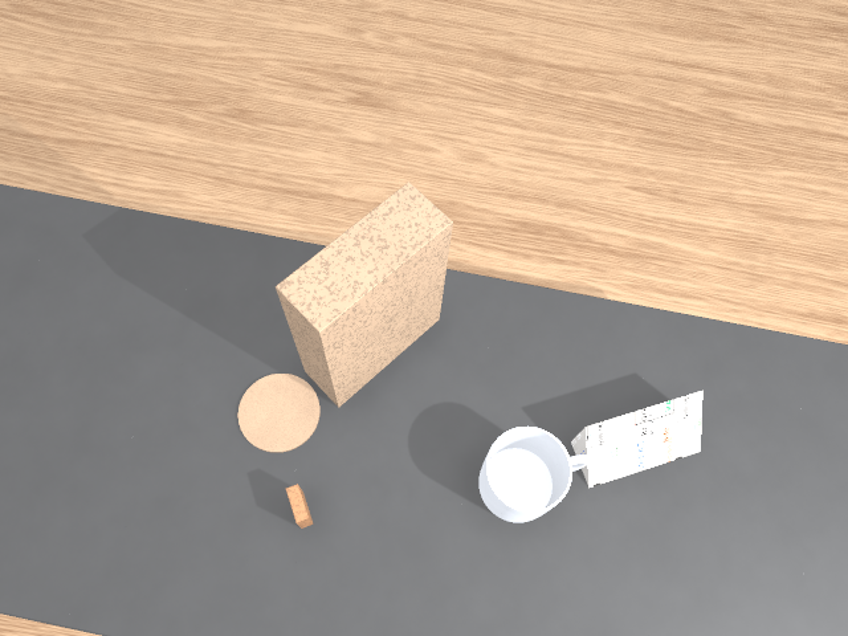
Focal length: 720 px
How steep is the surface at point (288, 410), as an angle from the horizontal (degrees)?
~0 degrees
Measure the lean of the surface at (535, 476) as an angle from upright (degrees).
~90 degrees
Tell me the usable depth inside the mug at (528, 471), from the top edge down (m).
~0.091 meters
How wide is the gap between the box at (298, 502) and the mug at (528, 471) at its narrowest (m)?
~0.204 meters
